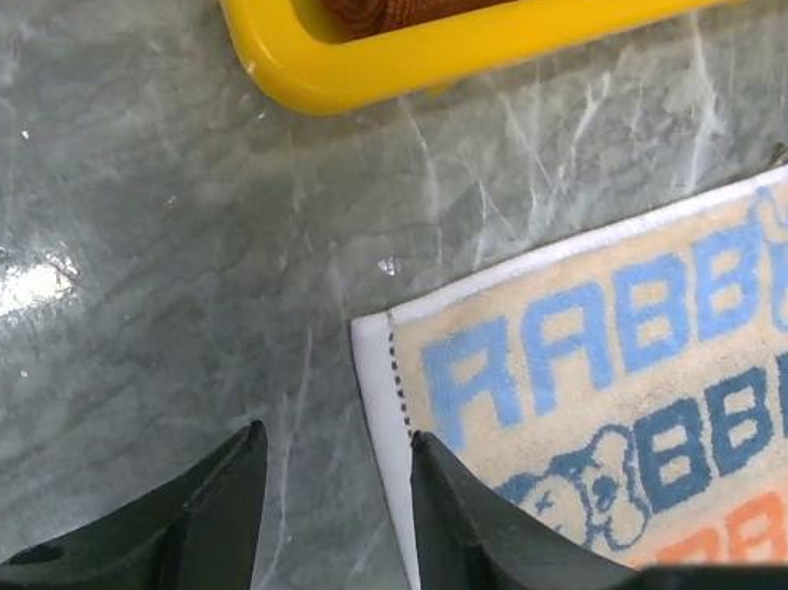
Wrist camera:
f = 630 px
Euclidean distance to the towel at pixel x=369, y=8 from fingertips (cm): 11
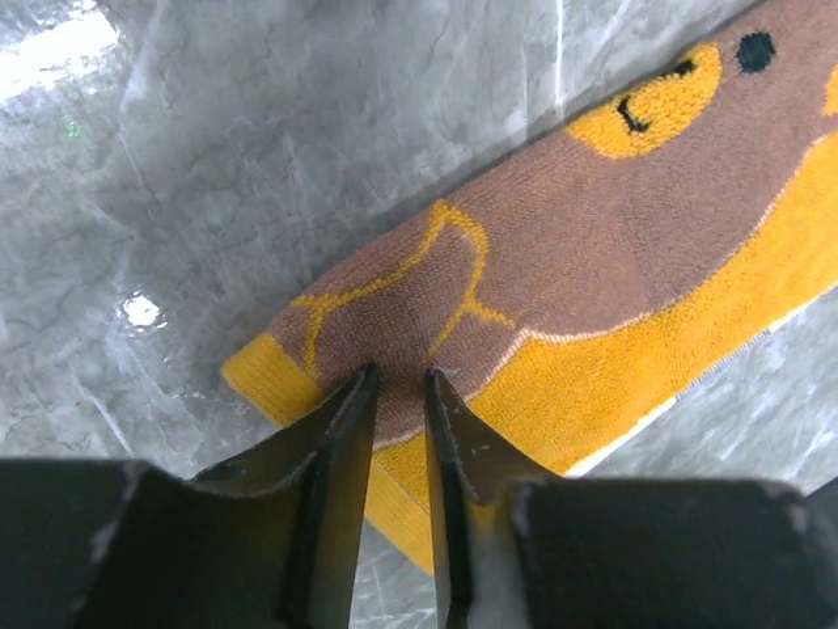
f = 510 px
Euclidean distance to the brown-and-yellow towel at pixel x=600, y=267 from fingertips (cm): 7
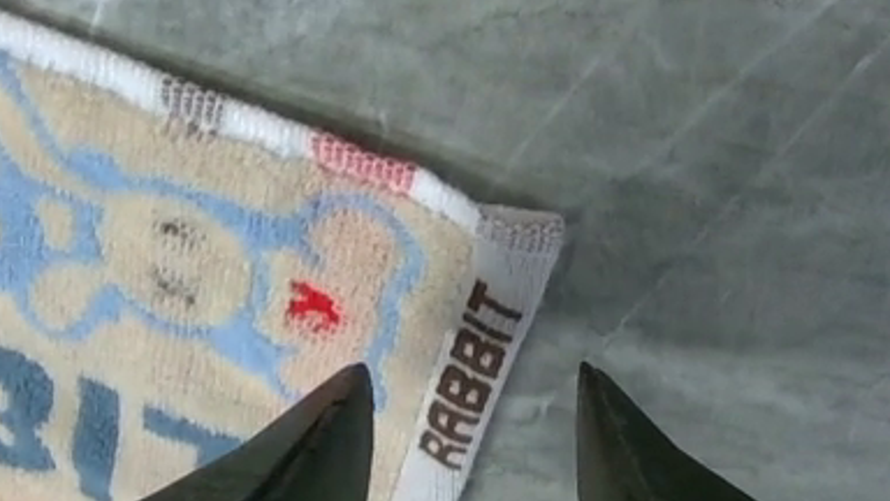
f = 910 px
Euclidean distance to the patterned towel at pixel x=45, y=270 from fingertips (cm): 9
